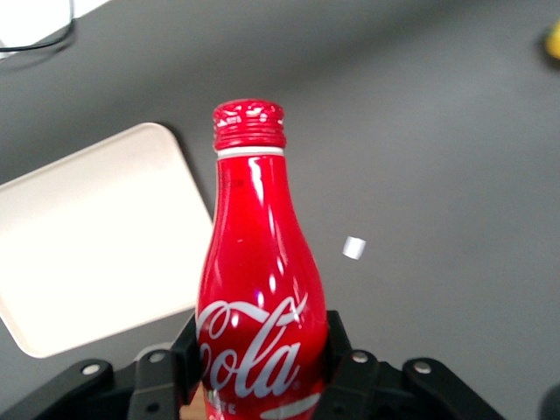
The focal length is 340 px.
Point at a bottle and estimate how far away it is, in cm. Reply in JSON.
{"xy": [261, 311], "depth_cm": 11.1}
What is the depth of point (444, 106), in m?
0.432
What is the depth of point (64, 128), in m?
0.465
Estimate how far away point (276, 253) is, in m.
0.117
